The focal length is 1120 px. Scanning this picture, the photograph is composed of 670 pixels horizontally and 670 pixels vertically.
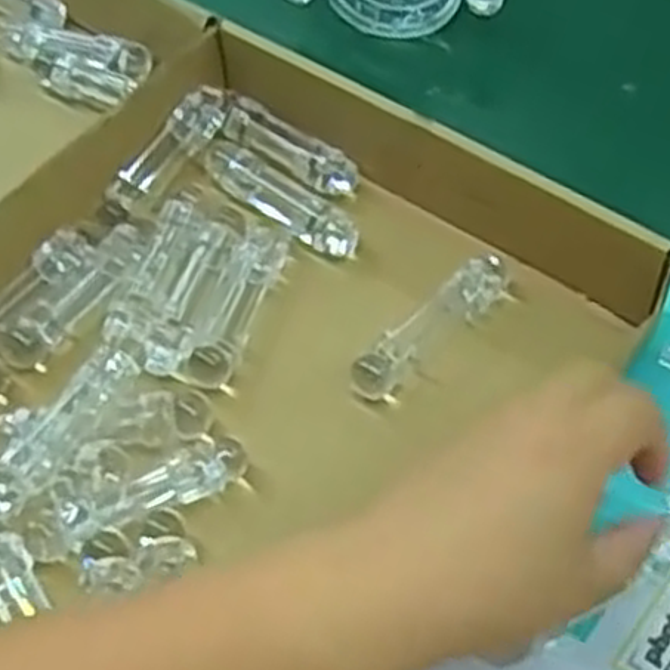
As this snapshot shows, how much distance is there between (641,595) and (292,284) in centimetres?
22.1

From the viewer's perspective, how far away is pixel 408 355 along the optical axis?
0.51 metres

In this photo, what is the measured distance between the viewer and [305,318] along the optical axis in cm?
54.5

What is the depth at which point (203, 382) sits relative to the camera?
52.0cm

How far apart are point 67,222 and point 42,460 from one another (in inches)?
5.36

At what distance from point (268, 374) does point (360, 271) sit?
0.07 m

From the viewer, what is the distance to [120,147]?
56.6 cm

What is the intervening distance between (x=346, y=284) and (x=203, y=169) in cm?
10.3

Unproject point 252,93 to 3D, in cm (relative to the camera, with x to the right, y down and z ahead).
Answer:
(-4.4, -12.9, 60.3)

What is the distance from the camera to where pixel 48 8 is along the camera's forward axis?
67.8 centimetres

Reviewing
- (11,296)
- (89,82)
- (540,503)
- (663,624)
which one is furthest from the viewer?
(89,82)

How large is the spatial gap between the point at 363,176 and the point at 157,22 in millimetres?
147

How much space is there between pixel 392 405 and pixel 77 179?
0.630 ft

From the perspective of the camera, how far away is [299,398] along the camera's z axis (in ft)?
1.73

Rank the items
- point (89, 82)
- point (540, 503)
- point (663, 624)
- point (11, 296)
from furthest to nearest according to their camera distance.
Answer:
point (89, 82)
point (11, 296)
point (663, 624)
point (540, 503)

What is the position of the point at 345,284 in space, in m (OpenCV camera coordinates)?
(0.005, -0.025, 0.552)

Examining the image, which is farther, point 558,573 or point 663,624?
point 663,624

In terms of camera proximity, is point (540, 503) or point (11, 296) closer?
point (540, 503)

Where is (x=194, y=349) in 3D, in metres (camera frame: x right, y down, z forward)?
(-0.064, 0.007, 0.519)

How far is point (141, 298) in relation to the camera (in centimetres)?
53.3

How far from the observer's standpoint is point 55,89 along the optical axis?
64.1cm

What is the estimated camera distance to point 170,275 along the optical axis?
54.5 centimetres

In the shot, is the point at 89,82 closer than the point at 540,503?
No
